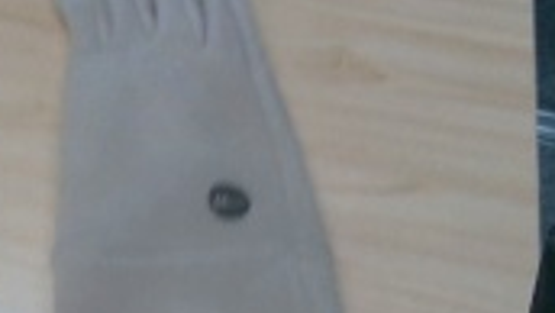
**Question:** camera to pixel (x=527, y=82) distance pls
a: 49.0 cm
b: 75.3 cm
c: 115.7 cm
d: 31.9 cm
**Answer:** d

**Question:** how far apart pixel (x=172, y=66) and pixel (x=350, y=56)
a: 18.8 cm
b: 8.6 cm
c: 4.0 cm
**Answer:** b

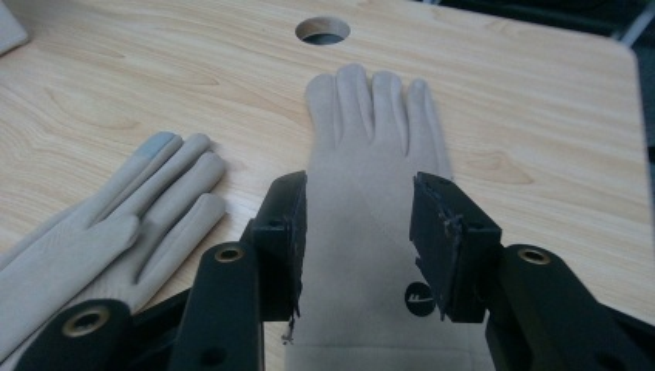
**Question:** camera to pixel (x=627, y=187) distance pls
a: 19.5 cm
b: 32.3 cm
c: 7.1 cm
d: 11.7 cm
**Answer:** a

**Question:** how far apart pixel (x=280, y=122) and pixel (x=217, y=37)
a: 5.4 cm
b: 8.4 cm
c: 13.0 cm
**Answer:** c

